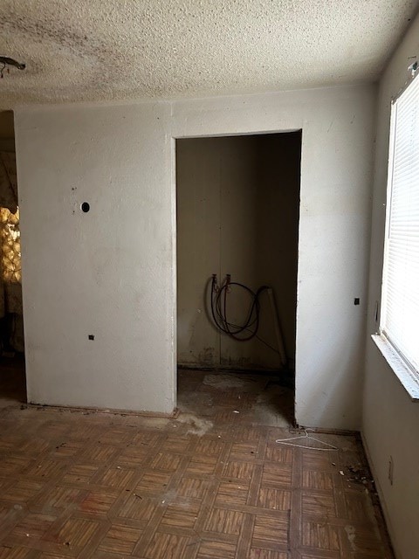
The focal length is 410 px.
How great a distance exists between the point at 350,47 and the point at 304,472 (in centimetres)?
249

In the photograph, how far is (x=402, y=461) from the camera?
1.83m

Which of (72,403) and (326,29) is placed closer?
(326,29)

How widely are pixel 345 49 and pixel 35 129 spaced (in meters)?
2.44

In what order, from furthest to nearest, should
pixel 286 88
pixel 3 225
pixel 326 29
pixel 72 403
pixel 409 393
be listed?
pixel 3 225 → pixel 72 403 → pixel 286 88 → pixel 326 29 → pixel 409 393

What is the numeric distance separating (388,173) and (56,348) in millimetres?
2876

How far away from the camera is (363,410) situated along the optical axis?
9.67 feet

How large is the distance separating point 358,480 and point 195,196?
3.00 m

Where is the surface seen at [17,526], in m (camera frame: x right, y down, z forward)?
(-0.99, 1.27, 2.11)

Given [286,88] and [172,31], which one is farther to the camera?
[286,88]

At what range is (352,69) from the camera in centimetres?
252

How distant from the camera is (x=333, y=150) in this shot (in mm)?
2881

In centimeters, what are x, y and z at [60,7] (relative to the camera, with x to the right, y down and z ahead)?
(-65, -118, 177)

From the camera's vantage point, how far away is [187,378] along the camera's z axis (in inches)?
166

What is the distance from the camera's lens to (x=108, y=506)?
225 cm

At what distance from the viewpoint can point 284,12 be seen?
1.81 meters

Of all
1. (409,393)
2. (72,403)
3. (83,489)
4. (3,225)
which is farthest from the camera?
(3,225)

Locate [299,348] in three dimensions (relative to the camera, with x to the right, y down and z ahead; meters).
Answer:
(0.68, 0.52, 3.08)

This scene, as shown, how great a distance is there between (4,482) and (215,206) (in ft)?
9.84

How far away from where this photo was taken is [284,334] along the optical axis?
4.23 m

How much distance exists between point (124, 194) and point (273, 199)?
1.61 m

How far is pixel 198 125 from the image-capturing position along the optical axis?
3066 millimetres

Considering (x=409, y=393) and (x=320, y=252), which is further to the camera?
(x=320, y=252)
